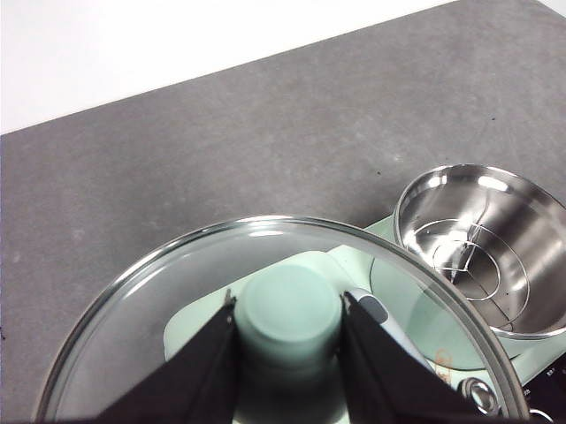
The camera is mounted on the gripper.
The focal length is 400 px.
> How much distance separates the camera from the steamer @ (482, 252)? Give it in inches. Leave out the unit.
15.1
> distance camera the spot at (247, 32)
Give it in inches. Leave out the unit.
24.0
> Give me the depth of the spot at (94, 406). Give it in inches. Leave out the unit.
5.6
